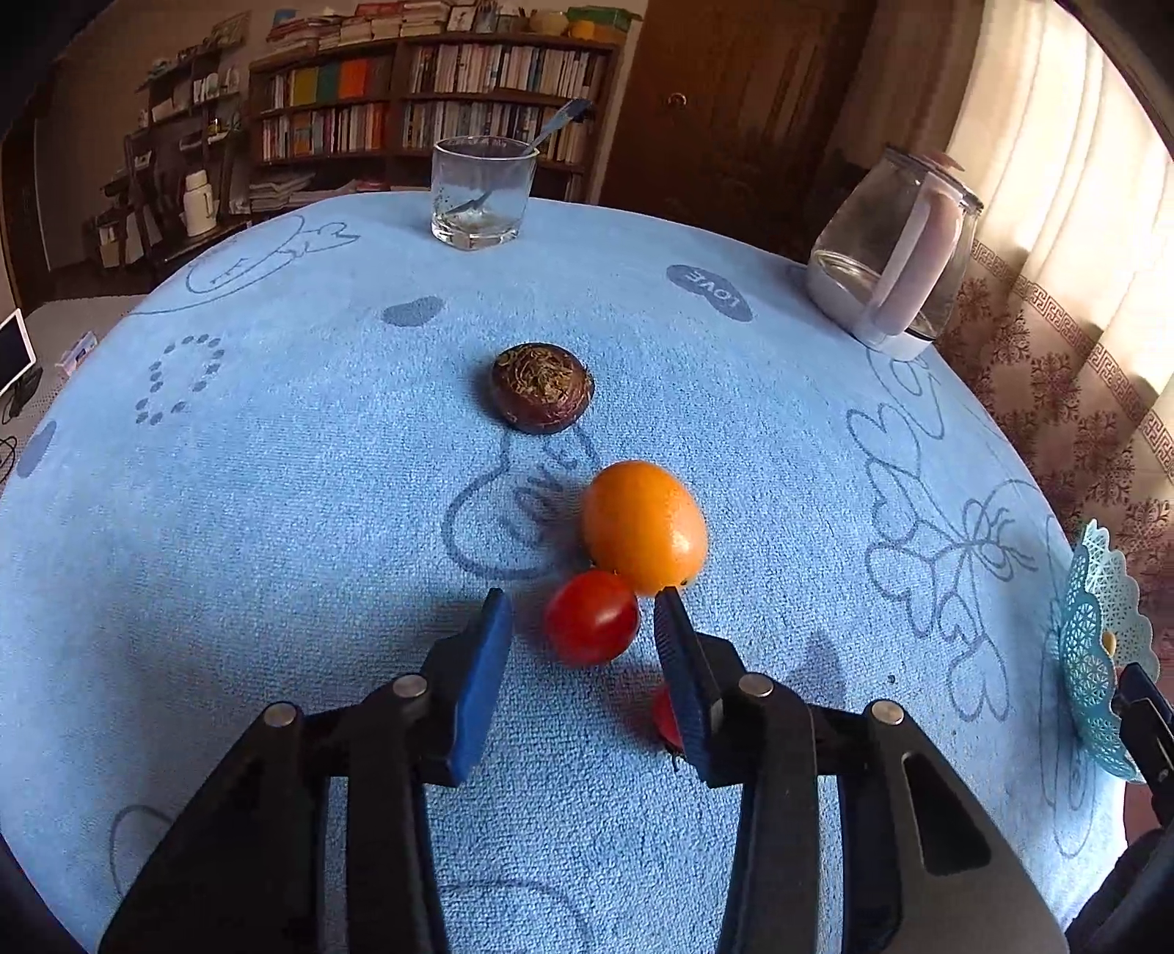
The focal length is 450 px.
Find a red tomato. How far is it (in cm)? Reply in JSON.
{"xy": [593, 617], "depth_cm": 11.2}
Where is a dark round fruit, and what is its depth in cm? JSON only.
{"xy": [540, 385], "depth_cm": 16.6}
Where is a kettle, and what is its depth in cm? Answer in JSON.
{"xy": [874, 299], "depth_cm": 28.3}
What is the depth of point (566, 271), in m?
0.273
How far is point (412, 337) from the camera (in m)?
0.195
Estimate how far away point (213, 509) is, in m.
0.119
